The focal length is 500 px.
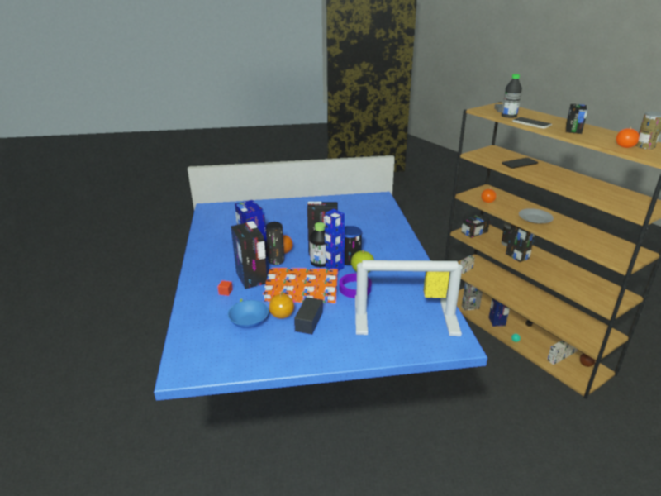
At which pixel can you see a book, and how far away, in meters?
[301, 283], 1.461 meters

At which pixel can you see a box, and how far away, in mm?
[335,240], 1497 mm

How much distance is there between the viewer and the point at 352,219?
1.868 m

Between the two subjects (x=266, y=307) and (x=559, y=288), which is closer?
(x=266, y=307)

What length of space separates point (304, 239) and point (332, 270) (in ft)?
0.849

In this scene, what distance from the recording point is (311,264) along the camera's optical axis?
1593 millimetres

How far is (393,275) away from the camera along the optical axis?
1539mm

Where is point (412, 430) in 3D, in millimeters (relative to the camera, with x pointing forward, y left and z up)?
(2066, -338, -750)

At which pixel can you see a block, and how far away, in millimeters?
(308,316), 1295 millimeters

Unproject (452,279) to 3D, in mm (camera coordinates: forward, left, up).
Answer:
(1289, -313, -82)

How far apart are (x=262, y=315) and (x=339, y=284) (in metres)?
0.249

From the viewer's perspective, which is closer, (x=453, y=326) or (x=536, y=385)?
(x=453, y=326)

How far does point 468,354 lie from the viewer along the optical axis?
4.051 feet

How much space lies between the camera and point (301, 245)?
5.580ft

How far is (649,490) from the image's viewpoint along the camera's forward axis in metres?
1.827

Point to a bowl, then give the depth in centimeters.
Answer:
[248,313], 137.3 centimeters

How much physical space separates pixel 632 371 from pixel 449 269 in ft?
5.357

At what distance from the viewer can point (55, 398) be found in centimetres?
222.7

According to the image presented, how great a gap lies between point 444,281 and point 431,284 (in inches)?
1.37

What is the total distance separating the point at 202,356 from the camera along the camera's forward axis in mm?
1234

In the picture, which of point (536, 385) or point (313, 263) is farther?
point (536, 385)
